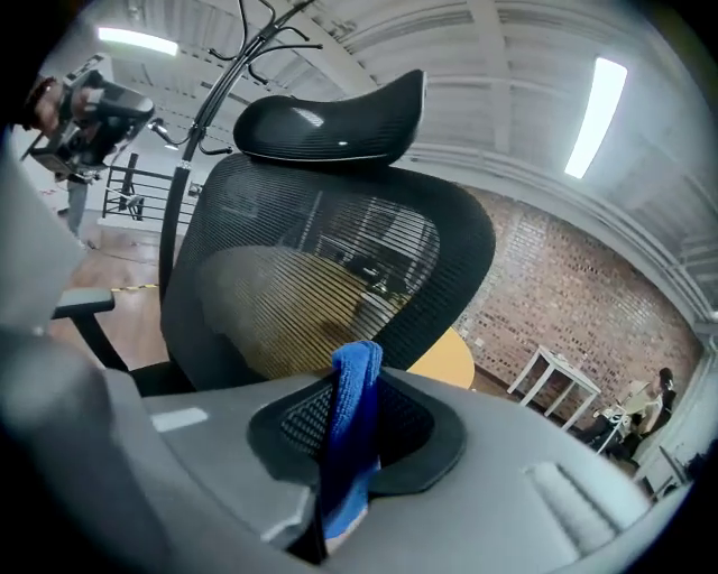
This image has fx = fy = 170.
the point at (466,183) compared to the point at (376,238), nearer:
point at (376,238)
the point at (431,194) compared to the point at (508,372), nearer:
point at (431,194)
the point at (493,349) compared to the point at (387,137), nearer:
point at (387,137)
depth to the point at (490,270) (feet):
6.6
